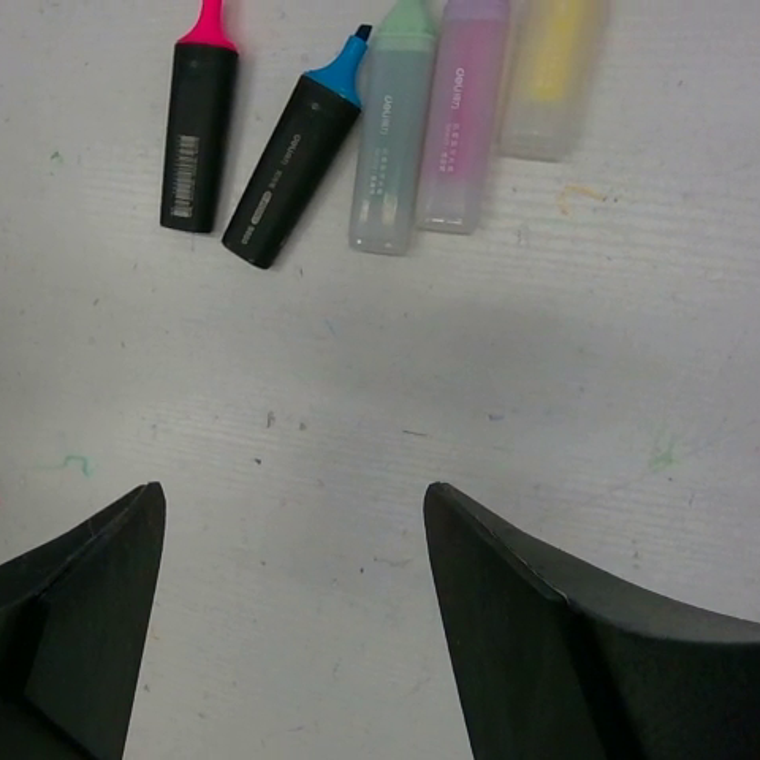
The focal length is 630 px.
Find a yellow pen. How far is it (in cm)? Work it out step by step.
Pixel: (562, 30)
Opposite edges: (514, 68), (587, 84)
Apparent size = sqrt((587 - 514)^2 + (84 - 68)^2) = 75 px
Physical size ≈ 2.7 cm
Distance from the camera = focal length * physical size / apparent size = 630 * 2.7 / 75 = 22.7 cm
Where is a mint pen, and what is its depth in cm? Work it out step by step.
Pixel: (401, 59)
Opposite edges: (363, 122), (423, 129)
Apparent size = sqrt((423 - 363)^2 + (129 - 122)^2) = 60 px
Physical size ≈ 2.2 cm
Distance from the camera = focal length * physical size / apparent size = 630 * 2.2 / 60 = 23.1 cm
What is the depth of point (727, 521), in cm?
22.7
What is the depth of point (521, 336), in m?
0.239
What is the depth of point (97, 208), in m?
0.286
